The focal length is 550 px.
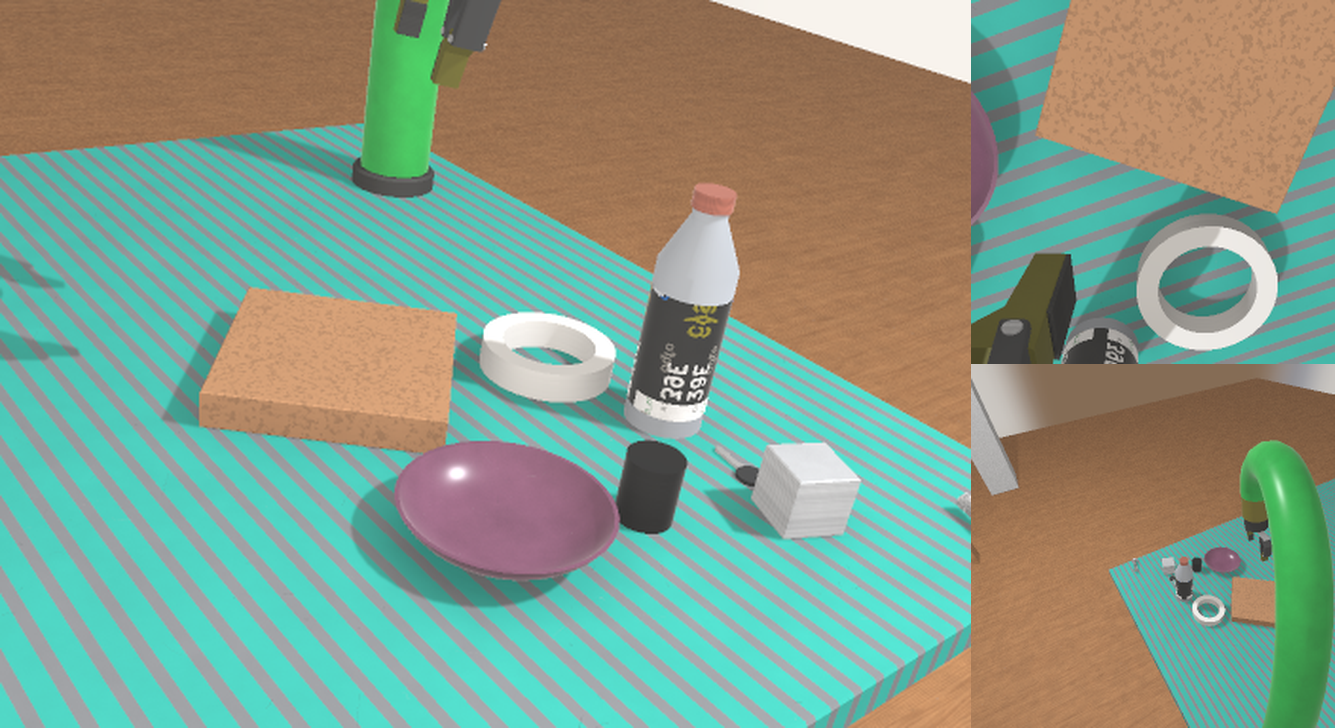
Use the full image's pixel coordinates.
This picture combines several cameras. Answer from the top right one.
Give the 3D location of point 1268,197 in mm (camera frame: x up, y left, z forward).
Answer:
(-11, -82, 385)

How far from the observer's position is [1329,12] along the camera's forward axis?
1.132 feet

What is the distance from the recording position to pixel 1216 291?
0.44 m

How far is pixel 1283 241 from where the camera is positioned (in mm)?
427

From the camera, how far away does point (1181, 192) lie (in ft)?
1.36

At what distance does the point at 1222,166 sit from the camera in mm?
377

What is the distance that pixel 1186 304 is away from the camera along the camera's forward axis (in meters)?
0.45

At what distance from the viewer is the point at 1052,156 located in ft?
1.33

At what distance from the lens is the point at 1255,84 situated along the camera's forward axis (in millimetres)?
359

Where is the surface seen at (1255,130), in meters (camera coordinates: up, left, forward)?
(0.034, -0.069, 0.369)

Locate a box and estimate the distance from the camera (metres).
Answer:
(1201, 35), 0.350 metres
